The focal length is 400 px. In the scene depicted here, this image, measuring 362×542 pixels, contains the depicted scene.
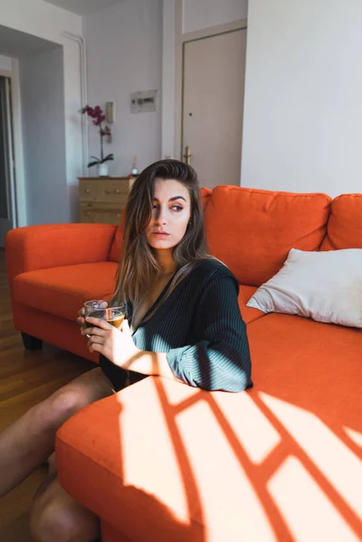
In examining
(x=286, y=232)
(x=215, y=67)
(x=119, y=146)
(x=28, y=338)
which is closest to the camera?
(x=286, y=232)

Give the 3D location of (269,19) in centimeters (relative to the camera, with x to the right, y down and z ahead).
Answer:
(67, -191, 301)

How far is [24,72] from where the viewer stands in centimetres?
488

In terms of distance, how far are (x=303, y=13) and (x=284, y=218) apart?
2082 millimetres

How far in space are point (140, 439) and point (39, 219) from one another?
4.89 metres

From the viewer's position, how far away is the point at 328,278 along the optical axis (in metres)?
1.36

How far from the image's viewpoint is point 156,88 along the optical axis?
4.01 meters

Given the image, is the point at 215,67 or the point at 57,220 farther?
the point at 57,220

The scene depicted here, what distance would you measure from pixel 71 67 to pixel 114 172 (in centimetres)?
129

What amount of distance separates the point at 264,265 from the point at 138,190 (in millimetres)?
838

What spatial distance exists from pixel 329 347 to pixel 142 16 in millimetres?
4076

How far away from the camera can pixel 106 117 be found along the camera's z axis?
176 inches

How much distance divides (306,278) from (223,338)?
2.38 feet

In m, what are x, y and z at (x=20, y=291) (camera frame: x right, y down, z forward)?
(-0.76, 0.10, 1.87)

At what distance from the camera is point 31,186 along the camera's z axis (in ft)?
16.9

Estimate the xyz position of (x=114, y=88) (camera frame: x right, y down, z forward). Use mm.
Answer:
(-731, -2013, 4359)

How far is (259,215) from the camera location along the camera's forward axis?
5.65ft

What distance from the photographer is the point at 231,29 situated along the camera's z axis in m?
3.39

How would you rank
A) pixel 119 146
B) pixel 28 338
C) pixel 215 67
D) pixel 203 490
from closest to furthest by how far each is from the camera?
pixel 203 490 < pixel 28 338 < pixel 215 67 < pixel 119 146

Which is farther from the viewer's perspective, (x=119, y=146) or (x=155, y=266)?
(x=119, y=146)

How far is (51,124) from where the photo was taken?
470 cm

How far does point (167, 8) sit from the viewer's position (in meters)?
3.72

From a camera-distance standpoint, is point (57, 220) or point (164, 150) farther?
point (57, 220)
